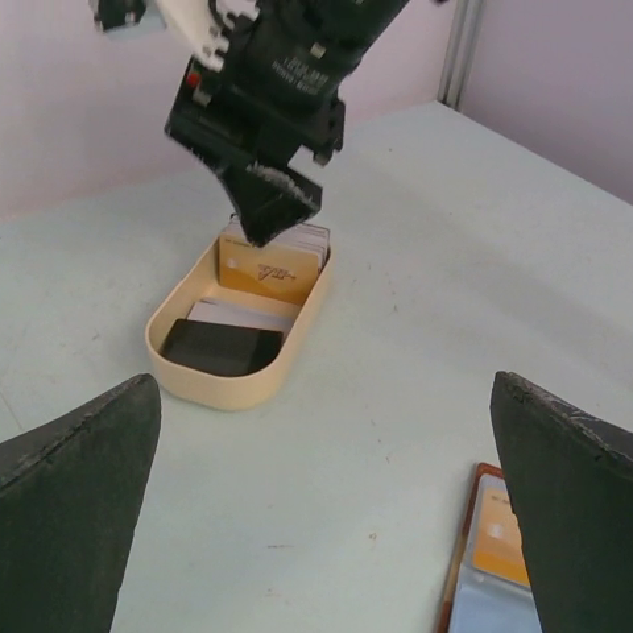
Which side of the frame must the card holder located at 228,394 be shifted toward so it is in line with the gripper? Answer: Right.
Does the black card appear to the left of the jaws? Write 1 for yes and 0 for no. Answer: 1
